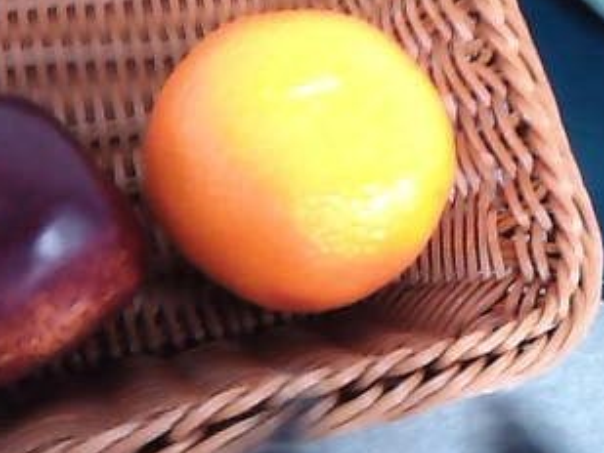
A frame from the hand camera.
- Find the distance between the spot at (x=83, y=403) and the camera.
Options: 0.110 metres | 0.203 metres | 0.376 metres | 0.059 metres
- 0.203 metres
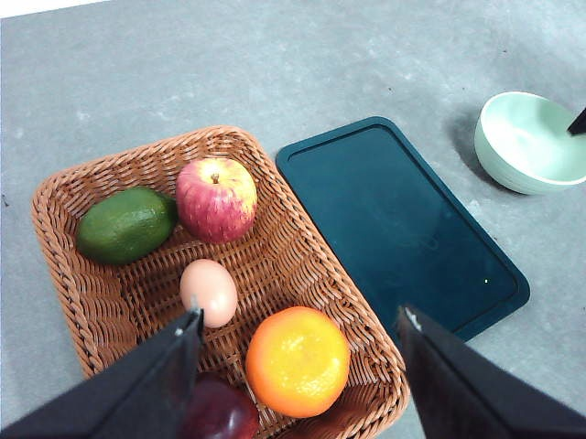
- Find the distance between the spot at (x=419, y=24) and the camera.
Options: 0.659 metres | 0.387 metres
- 0.659 metres
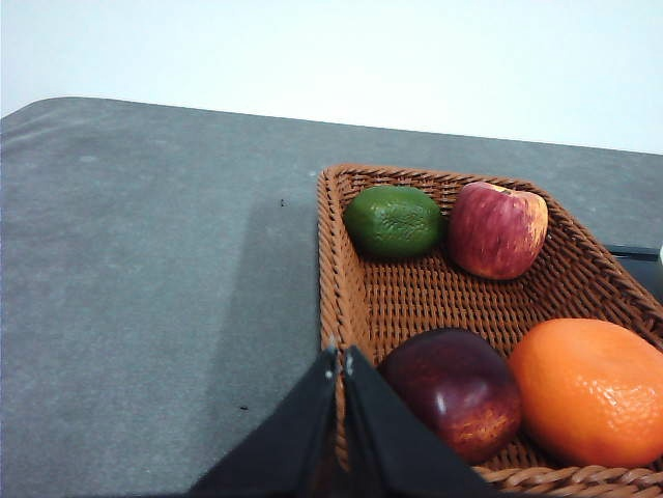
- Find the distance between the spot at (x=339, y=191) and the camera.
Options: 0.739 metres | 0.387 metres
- 0.387 metres
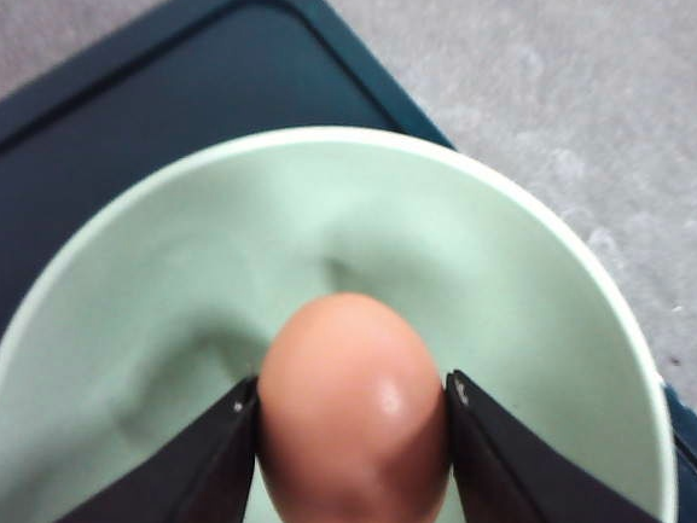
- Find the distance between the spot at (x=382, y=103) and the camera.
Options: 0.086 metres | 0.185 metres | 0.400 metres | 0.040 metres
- 0.185 metres
